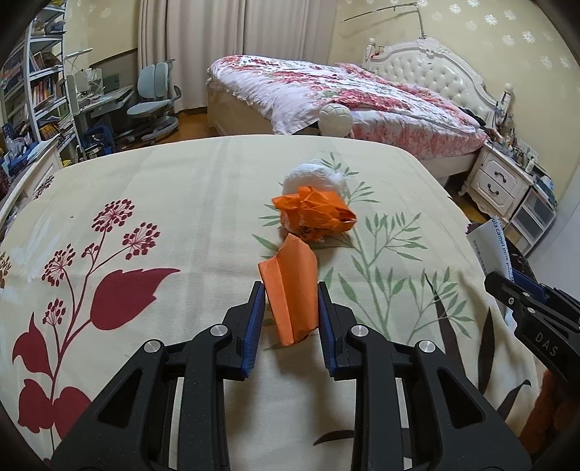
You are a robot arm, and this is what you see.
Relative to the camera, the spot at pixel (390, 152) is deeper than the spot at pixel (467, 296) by 0.19 m.
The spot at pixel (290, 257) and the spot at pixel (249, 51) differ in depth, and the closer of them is the spot at pixel (290, 257).
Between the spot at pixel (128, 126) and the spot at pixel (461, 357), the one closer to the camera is the spot at pixel (461, 357).
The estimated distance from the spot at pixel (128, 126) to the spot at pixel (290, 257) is 2.86 m.
